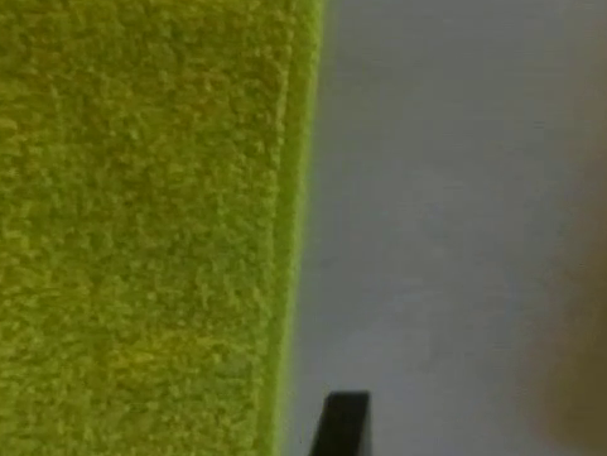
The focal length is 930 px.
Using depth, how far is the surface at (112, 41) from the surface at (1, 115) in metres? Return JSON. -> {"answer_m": 0.028}
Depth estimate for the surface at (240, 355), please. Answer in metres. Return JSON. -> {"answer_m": 0.215}
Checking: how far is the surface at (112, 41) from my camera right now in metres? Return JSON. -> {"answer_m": 0.197}
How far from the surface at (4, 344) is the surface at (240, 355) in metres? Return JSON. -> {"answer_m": 0.052}
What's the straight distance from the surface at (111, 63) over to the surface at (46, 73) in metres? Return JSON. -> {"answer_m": 0.013}
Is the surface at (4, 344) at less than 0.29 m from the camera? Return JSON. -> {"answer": true}
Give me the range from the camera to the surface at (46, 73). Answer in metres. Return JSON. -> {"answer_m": 0.200}
